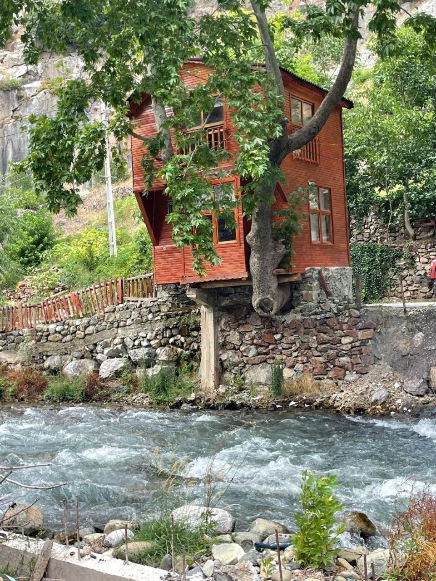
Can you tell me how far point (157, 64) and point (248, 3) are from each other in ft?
154

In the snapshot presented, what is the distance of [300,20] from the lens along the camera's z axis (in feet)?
47.0

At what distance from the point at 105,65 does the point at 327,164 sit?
7139 mm

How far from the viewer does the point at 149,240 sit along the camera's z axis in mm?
25000

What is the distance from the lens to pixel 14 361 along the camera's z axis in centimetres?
2094

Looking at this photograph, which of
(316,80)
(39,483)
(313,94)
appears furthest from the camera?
(316,80)

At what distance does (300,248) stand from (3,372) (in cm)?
1072

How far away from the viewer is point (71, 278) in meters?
27.4

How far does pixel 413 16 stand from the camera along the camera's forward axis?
13516 millimetres

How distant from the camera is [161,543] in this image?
19.2ft

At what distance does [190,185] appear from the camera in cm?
1331

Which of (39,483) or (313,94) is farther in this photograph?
(313,94)

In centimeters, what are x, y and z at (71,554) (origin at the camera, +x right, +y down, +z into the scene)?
(-122, 220, 511)

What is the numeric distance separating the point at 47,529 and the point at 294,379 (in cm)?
1001

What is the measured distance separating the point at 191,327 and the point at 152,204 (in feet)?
12.5

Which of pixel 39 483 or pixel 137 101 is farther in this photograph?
pixel 137 101

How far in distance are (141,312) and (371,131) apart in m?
12.1

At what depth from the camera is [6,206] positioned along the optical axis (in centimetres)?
2438

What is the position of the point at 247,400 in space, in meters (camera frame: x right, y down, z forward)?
(0.79, 2.91, 16.25)

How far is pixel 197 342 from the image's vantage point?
18.4 m

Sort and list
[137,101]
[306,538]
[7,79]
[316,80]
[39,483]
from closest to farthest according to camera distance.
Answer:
[306,538]
[39,483]
[137,101]
[316,80]
[7,79]

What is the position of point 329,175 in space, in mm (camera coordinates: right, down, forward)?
(3315, -3409, 18281)

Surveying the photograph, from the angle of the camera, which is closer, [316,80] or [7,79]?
[316,80]
